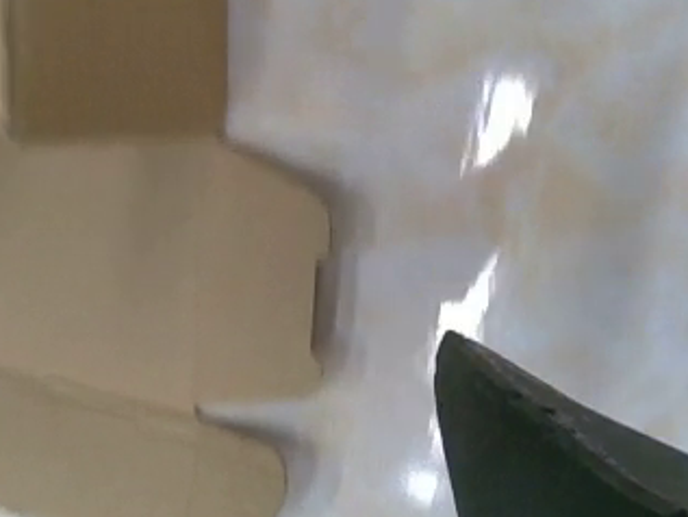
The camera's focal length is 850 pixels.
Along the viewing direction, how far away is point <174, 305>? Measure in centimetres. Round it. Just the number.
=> 27
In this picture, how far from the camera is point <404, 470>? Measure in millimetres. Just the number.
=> 252
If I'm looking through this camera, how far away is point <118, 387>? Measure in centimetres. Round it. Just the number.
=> 28
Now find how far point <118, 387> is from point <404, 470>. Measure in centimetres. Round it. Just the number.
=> 10
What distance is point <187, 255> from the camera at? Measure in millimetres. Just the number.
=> 264
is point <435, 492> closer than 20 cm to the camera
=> No
